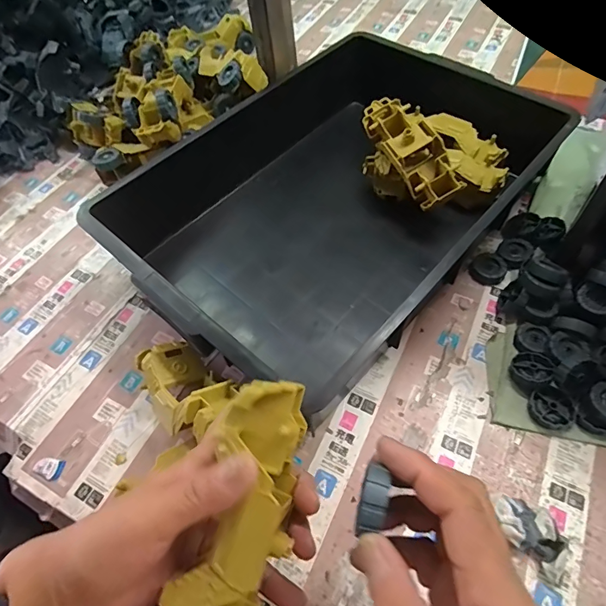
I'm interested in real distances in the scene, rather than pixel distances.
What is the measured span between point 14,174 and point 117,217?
305 mm

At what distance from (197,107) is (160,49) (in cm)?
10.8

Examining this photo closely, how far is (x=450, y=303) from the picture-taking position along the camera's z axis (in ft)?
1.553

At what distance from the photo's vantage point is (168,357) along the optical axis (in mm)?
395

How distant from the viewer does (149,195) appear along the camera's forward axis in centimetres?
54.2

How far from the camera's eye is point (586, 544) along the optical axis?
0.339 m

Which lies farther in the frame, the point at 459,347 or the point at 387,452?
the point at 459,347

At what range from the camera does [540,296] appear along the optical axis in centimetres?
42.7

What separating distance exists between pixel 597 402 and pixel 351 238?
312mm

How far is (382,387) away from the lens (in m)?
0.425

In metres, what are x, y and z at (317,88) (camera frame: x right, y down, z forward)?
(0.022, -0.316, 0.613)

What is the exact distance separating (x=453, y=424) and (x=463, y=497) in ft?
0.697

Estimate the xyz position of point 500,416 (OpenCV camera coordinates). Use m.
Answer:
(0.188, 0.108, 0.396)

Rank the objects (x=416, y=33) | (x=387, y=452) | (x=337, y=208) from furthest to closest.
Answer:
(x=416, y=33) → (x=337, y=208) → (x=387, y=452)

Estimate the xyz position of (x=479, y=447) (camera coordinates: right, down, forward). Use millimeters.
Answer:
(165, 135, 389)

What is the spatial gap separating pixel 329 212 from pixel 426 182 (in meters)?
0.139

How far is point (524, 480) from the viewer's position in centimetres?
36.9

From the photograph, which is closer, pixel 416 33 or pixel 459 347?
pixel 459 347

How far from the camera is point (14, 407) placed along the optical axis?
17.23 inches

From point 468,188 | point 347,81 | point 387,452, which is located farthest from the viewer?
point 347,81

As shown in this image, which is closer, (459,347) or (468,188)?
(459,347)

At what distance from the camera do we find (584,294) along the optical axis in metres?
0.420

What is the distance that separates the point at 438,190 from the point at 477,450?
289mm
